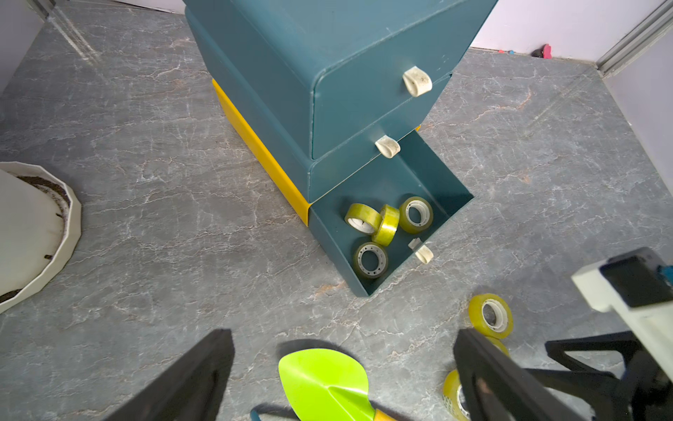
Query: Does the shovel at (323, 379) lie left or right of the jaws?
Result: Left.
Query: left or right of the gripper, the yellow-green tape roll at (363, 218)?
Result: Right.
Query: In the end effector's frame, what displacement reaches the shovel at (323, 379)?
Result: Left 17 millimeters, down 181 millimeters, forward 86 millimeters.
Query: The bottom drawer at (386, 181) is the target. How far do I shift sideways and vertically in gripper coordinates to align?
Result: Right 72 millimeters, down 42 millimeters.
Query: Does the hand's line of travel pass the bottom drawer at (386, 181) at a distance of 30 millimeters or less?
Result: No.
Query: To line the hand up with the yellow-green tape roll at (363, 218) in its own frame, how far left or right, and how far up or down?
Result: Right 29 millimeters, down 53 millimeters.
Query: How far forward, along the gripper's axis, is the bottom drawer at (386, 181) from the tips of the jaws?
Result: 273 millimeters.
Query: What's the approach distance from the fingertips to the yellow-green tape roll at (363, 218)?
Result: 188 millimeters.
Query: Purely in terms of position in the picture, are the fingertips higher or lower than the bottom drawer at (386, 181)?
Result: Lower.
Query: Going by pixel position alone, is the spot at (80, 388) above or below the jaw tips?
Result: Below.
